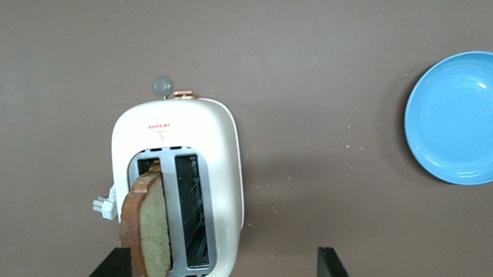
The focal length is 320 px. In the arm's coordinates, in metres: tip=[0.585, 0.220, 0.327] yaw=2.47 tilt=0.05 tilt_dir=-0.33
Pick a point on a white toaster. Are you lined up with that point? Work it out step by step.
White toaster: pixel (219, 179)
Spot straight below the gripper: (249, 150)
Offset right in the image ≈ -0.027 m
Offset up in the image ≈ -0.006 m
Image right, in the arm's axes = (cos(yaw), sin(yaw)) = (cos(2.47), sin(2.47)) = (-0.783, 0.622)
Image up, in the arm's axes = (-sin(yaw), cos(yaw)) = (-0.622, -0.783)
Move = offset right × image right + offset up × image up = -0.027 × (-0.783, 0.622) + (-0.006) × (-0.622, -0.783) = (0.025, -0.012) m
Target = tip + move = (0.585, 0.220) + (0.025, -0.012) = (0.610, 0.208) m
Distance to move = √(0.025² + (-0.012)²) = 0.028 m
Lined up (within 0.02 m)? 0.028 ≥ 0.02, so no
